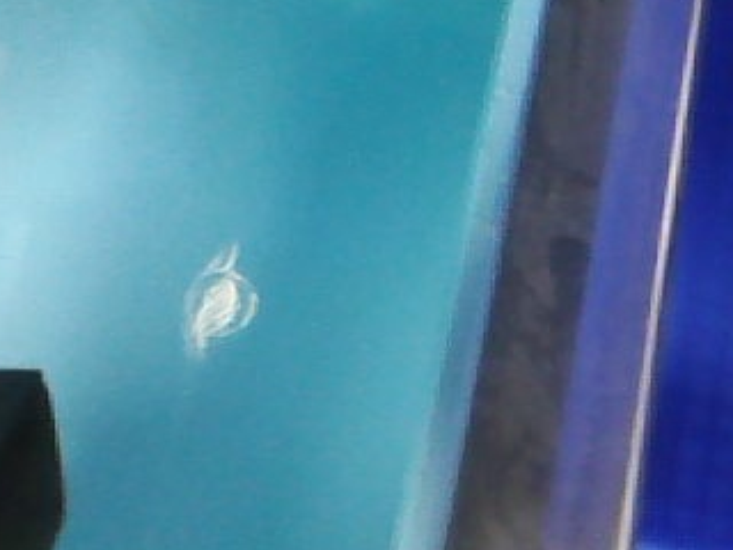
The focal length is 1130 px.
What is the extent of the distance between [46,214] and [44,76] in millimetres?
33

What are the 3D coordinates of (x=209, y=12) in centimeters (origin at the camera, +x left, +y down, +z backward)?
(3.7, -6.2, -26.3)

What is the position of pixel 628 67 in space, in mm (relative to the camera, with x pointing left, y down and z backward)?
(-58, -45, -245)

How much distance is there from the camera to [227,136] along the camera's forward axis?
25.6 cm

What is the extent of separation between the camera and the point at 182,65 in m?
0.260

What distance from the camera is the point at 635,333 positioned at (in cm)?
23.9

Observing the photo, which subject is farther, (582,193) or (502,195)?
(582,193)

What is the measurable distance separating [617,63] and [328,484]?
4.31 inches

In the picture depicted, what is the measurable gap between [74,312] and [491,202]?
12.0cm

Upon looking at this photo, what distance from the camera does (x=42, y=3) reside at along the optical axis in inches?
10.43

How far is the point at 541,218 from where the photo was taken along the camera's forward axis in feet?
0.785

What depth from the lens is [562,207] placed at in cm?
24.0

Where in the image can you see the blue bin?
(81, 76)

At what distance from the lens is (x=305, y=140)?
25.5cm

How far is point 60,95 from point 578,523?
5.78 inches

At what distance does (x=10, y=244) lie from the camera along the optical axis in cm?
25.3
